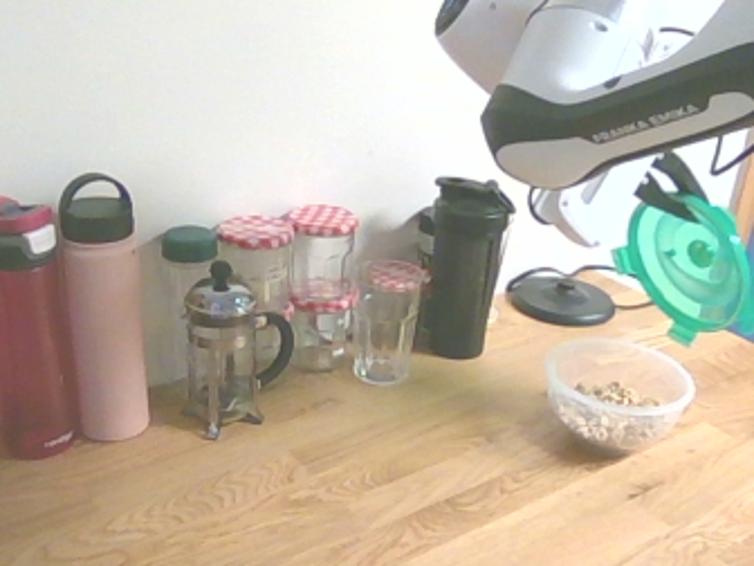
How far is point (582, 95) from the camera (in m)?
0.600
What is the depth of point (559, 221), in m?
0.812
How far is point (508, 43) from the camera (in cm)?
70.6
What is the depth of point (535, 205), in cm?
81.0
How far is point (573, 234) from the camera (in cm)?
82.2
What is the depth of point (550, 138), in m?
0.618
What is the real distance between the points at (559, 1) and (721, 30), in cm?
17.3
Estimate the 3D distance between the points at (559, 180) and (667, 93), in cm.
13.0
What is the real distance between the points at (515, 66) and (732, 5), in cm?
18.5
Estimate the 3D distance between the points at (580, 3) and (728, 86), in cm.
17.2
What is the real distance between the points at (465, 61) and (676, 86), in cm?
23.9
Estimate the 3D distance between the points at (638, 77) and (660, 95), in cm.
2.6
